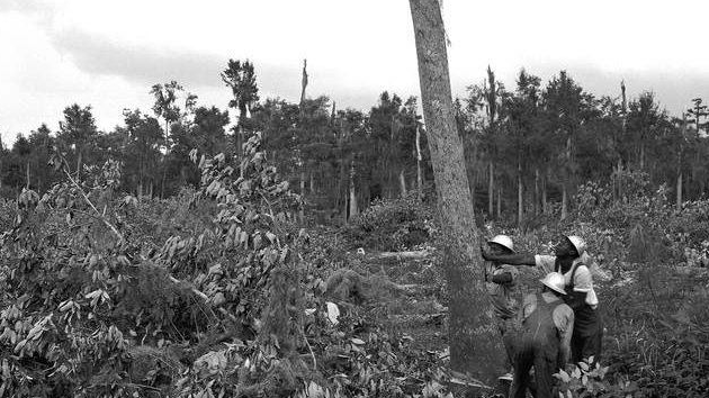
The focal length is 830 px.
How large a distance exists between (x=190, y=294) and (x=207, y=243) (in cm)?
43

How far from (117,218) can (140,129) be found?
182 feet

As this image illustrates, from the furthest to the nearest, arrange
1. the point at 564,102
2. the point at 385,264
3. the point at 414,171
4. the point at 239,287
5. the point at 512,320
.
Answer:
the point at 414,171 > the point at 564,102 > the point at 385,264 > the point at 512,320 > the point at 239,287

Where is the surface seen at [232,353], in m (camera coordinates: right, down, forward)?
(-0.85, 1.08, 5.89)

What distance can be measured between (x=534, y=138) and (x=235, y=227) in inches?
1433

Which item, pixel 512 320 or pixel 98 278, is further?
pixel 512 320

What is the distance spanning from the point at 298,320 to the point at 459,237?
2069 millimetres

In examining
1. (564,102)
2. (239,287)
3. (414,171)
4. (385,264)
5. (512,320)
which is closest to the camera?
(239,287)

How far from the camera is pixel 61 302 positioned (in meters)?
7.21

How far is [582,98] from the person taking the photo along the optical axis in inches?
2131

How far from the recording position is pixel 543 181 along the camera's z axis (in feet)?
138

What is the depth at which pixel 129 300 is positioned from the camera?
22.6 ft

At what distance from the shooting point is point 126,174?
55993 mm

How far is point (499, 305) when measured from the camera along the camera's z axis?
333 inches

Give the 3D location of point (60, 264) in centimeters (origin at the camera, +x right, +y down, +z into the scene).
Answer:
(-250, 56, 725)

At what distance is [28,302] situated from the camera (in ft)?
23.9

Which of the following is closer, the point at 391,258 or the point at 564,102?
the point at 391,258

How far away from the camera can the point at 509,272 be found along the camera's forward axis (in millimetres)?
8339

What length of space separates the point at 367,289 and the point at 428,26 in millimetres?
4137

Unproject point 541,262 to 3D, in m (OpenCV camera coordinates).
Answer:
(1.73, 0.59, 7.54)

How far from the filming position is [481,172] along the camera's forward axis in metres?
53.2

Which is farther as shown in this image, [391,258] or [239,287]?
[391,258]

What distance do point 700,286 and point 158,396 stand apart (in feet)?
28.3
